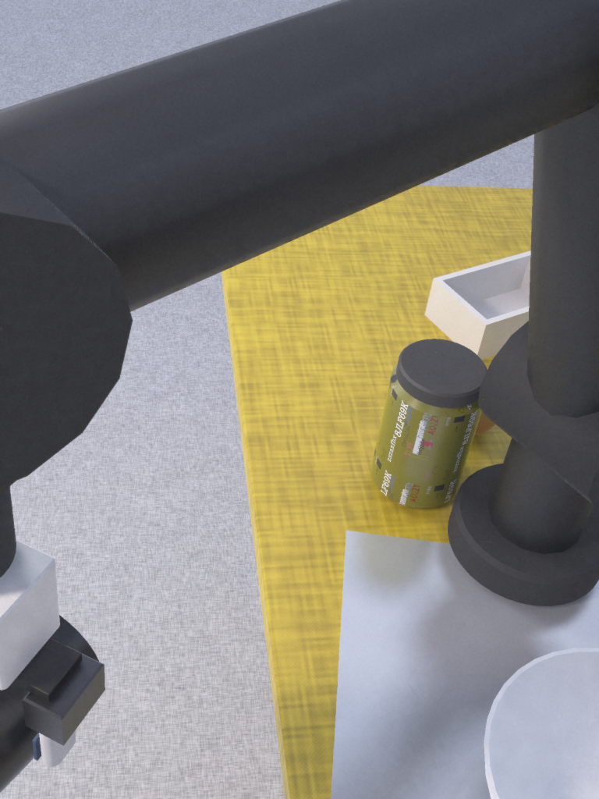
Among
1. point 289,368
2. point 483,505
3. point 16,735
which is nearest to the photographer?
point 16,735

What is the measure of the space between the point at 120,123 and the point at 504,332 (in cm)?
73.3

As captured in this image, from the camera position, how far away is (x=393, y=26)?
344 mm

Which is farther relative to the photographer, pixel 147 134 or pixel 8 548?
pixel 8 548

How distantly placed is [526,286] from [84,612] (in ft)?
3.34

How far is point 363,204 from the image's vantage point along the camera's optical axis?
363 mm

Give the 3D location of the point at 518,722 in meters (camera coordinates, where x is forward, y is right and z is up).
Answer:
(0.643, 0.149, -0.219)

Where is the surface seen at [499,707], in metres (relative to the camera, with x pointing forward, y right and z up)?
(0.620, 0.131, -0.201)

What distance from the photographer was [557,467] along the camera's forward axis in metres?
0.67

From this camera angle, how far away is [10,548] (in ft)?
1.24

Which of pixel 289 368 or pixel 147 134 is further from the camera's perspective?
pixel 289 368

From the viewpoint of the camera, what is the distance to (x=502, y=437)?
904 millimetres

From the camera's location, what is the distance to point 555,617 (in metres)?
0.75

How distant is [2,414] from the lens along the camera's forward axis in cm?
28.7

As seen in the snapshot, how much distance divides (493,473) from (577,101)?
0.46m

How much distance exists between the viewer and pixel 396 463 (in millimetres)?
794

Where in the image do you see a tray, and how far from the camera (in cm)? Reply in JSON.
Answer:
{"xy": [488, 298], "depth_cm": 107.1}

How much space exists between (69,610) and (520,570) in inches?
44.98
